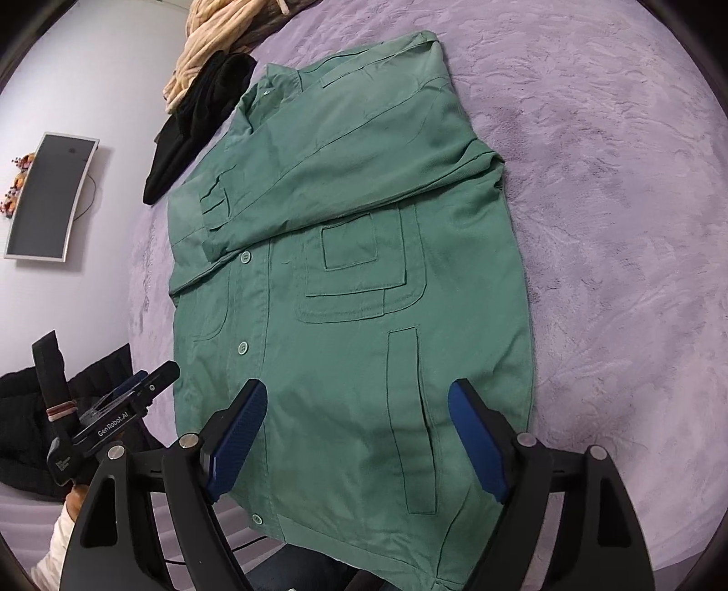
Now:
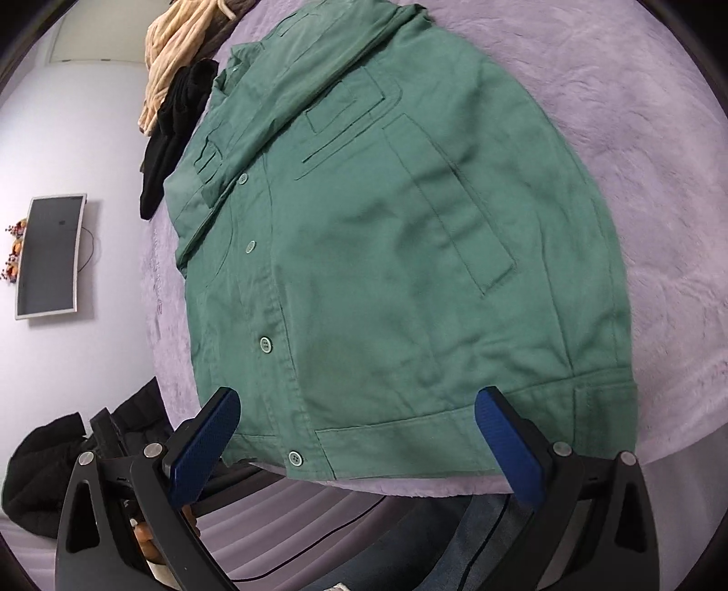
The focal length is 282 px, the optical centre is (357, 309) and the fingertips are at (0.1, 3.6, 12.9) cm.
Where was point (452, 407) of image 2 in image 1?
[369, 550]
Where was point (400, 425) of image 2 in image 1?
[336, 541]
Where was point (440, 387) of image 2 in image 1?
[365, 541]
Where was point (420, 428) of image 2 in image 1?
[349, 549]
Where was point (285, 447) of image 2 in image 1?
[250, 510]
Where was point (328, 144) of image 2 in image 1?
[335, 296]
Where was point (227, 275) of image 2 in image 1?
[218, 353]
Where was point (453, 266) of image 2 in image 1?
[397, 488]
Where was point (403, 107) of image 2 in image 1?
[419, 315]
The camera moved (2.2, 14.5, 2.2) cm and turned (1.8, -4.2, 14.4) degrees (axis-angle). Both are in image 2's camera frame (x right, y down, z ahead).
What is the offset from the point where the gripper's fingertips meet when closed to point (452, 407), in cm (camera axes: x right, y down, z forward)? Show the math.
Match in image 1: (369, 550)
Lens distortion: too large to triangulate
Depth ≈ 14.0 cm
Right of the camera ≈ 5.1 cm
Down from the camera ≈ 5.3 cm
From the fingertips = (right, down, depth) - fingertips = (5.1, 5.3, 14.0) - (0.1, 3.6, 12.9) = (5.0, 1.7, 1.1) cm
Between the fingers? no
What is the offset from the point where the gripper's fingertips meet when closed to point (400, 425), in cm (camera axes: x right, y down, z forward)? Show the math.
Match in image 1: (336, 541)
Lens distortion: too large to triangulate
Depth ≈ 16.1 cm
Right of the camera ≈ 2.6 cm
Down from the camera ≈ 7.1 cm
From the fingertips = (right, down, depth) - fingertips = (2.6, 7.1, 16.1) - (0.1, 3.6, 12.9) = (2.5, 3.5, 3.2) cm
Between the fingers? no
